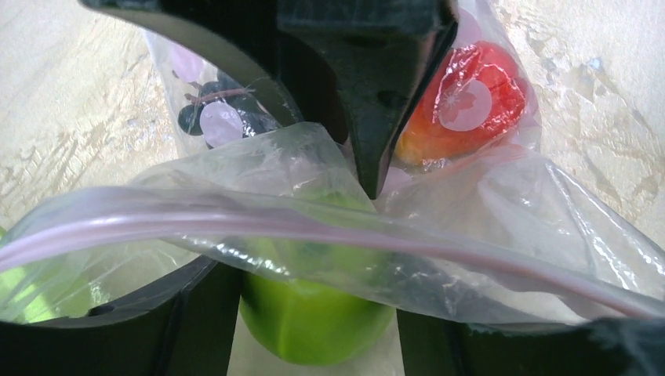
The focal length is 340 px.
1. What depth would a depth sensor at the camera report for the spot at pixel [489, 192]? I need it in inches. Just the number.
8
2. From the camera, how far is the spot at pixel [184, 33]? I need it in inches. Just the number.
3
3. How far is the spot at pixel [96, 116] to the spot at pixel [184, 33]? I need it in inches. Just the number.
9
